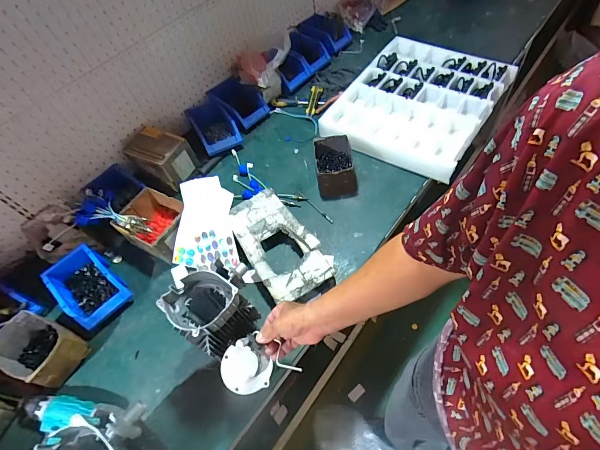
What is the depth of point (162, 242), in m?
0.837
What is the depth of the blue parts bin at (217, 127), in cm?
108.5
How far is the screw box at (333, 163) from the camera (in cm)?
98.0
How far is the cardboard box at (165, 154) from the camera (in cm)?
99.5
